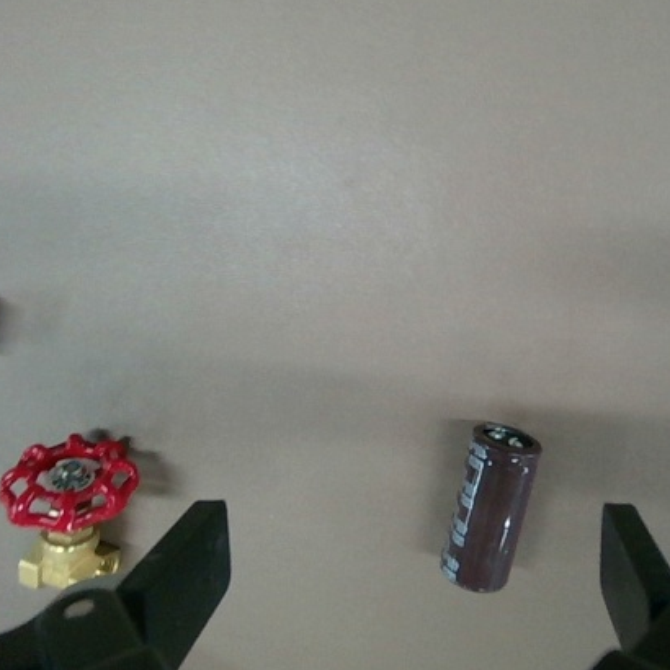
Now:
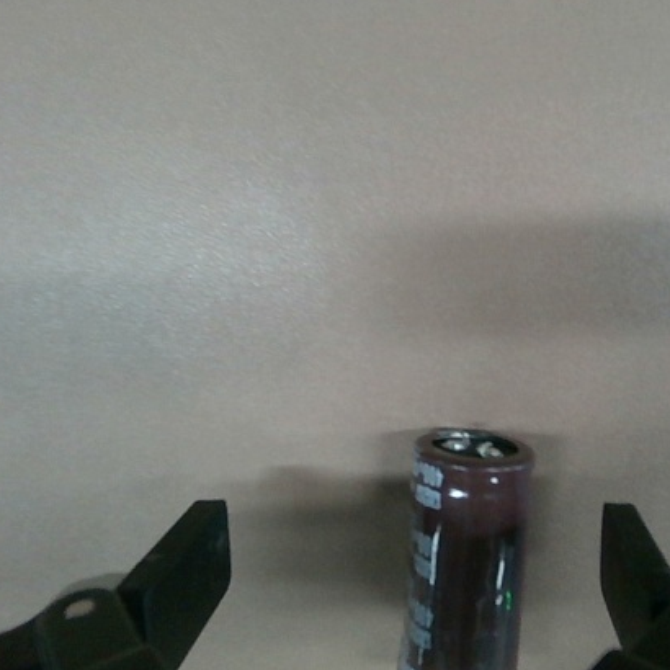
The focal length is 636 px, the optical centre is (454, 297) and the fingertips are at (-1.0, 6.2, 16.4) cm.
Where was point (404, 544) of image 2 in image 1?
[455, 486]
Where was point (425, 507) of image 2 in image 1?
[472, 467]
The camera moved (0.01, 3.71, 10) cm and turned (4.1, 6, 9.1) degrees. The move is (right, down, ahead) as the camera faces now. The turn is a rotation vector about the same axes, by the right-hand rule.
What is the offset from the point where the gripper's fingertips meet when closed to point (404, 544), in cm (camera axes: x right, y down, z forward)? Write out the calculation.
Match in image 1: (455, 486)
Lens distortion: small
Corrected for the turn = (455, 486) rotated by (-4.1, -6, -9.1) degrees = (422, 540)
Shift in x = 422 - 404 = 18 px
Pixels from centre = 422 - 454 = -32 px
Depth = (focal length * move right - pixels from centre * move ahead) / shift = (636 * 0.01 - (-32) * 10) / 18 = (6.36 - (-320)) / 18 = 326.36 / 18 = 18.1 cm
Right of the camera = (x - centre x) * depth / focal length = (404 - 454) * 18.1 / 636 = -1.4 cm
Down from the camera = (y - centre y) * depth / focal length = (544 - 297) * 18.1 / 636 = 7.0 cm
Offset = (right, down, depth) - fingertips = (-1.4, 7.0, 18.1) - (-1.0, 6.2, 16.4) = (-0.4, 0.8, 1.7) cm
Would the fingertips close on that exact spot? no
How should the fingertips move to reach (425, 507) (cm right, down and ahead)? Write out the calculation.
Match in image 1: (472, 467)
Lens distortion: small, but the parallax is too slight for a reliable depth
Depth ≈ 14.5 cm
Right of the camera = (x - centre x) * depth / focal length = (425 - 454) * 14.5 / 636 = -0.7 cm
Down from the camera = (y - centre y) * depth / focal length = (507 - 297) * 14.5 / 636 = 4.8 cm
Offset = (right, down, depth) - fingertips = (-0.7, 4.8, 14.5) - (-1.0, 6.2, 16.4) = (0.3, -1.4, -1.9) cm
Would the fingertips close on that exact spot? maybe
